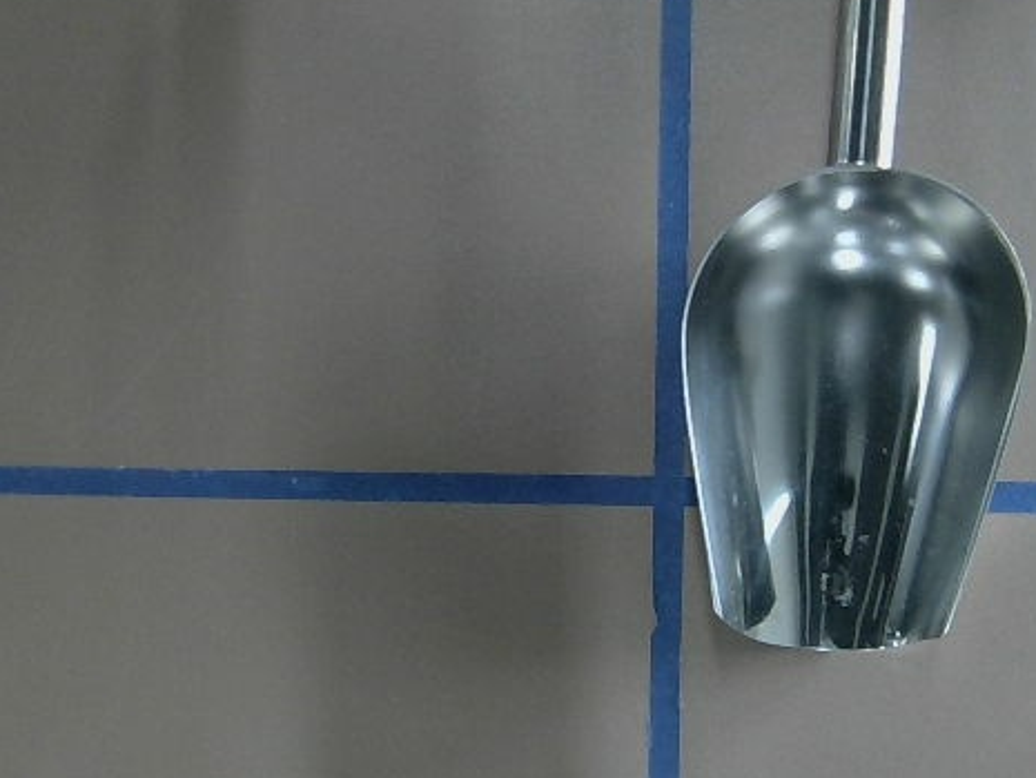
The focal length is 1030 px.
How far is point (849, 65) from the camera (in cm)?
29.2
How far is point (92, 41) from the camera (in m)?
0.37
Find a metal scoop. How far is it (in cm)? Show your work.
Position in the image: (856, 417)
Endpoints: (696, 273), (1021, 273)
Size in the image = 1021 - 696 = 325 px
Physical size ≈ 9.0 cm
Distance = focal length × physical size / size in the image = 1030 × 9.0 / 325 = 28.5 cm
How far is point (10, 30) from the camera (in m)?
0.37
